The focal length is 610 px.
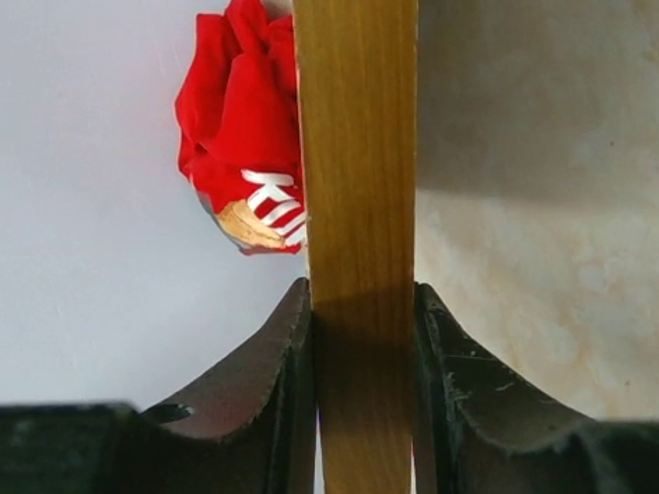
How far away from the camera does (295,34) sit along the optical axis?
0.10 meters

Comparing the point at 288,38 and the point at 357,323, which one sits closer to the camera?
the point at 357,323

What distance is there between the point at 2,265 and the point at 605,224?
20.11 inches

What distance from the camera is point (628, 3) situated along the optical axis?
234 millimetres

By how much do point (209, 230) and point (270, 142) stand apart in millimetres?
200

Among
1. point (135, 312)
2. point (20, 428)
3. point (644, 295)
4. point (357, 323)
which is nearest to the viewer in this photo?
point (20, 428)

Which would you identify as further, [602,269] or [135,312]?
[135,312]

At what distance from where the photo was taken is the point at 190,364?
0.63 metres

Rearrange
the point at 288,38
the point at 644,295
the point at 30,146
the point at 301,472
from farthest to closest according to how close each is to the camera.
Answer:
the point at 30,146
the point at 288,38
the point at 644,295
the point at 301,472

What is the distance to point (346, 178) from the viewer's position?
0.11 meters

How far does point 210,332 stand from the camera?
63.6 centimetres

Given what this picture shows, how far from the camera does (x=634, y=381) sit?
284 millimetres

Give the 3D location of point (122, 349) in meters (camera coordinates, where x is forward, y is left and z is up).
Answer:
(0.604, 0.200, -0.098)

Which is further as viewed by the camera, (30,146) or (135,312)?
(135,312)

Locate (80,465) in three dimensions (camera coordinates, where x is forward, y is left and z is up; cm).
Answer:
(3.4, 1.3, -1.2)

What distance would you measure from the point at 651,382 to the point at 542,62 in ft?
0.53

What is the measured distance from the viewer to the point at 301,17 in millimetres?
97

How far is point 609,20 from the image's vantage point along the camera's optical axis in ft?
0.80

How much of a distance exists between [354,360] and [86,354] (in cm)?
52.8

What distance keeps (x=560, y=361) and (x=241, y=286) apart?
387 mm

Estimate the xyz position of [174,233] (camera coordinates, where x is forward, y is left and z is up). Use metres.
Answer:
(0.618, 0.155, 0.015)

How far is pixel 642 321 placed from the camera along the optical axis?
27.0 cm

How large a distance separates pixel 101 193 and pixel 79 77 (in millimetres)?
111
